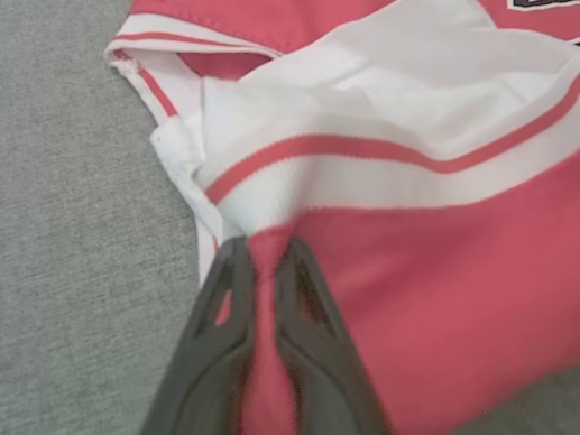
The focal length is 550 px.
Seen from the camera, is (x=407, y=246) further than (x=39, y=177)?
No

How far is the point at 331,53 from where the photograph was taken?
178 millimetres

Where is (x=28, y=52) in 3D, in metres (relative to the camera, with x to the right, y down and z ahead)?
(-0.100, -0.064, 0.204)

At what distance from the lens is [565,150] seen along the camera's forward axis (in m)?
0.149

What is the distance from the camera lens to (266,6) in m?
0.202

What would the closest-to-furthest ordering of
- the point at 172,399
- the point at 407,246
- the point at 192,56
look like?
the point at 172,399 → the point at 407,246 → the point at 192,56

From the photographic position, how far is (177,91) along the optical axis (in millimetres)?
182

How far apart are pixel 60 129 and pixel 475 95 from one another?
13.1cm

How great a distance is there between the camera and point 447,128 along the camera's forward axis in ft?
0.499

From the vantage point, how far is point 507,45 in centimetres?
17.9

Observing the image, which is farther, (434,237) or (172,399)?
(434,237)

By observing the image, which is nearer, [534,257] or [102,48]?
[534,257]

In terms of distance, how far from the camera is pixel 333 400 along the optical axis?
70mm

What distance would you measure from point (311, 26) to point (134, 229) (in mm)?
97

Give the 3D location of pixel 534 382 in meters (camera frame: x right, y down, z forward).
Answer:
(0.058, 0.039, 0.133)

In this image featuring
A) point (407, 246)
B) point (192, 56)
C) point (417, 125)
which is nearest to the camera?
point (407, 246)

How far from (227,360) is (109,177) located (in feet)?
0.350

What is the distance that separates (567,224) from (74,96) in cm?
15.8

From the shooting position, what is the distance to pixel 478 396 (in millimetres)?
117

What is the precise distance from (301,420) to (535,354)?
0.244ft

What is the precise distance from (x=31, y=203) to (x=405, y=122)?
0.112m

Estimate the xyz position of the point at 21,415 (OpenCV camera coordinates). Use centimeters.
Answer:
(-6.4, 4.7, 12.6)

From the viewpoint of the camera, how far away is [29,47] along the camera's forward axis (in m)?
0.205
